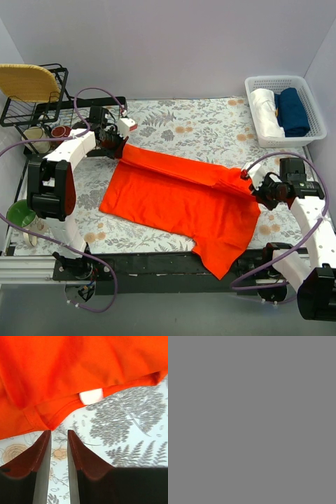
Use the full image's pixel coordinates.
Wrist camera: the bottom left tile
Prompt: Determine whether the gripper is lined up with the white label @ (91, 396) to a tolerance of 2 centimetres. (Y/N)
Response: N

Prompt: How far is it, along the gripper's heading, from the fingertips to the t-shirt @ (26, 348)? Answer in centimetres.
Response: 9.5

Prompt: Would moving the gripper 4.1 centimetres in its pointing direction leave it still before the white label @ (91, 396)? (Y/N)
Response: Y

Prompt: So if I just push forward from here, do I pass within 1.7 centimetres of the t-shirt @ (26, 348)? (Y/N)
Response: N

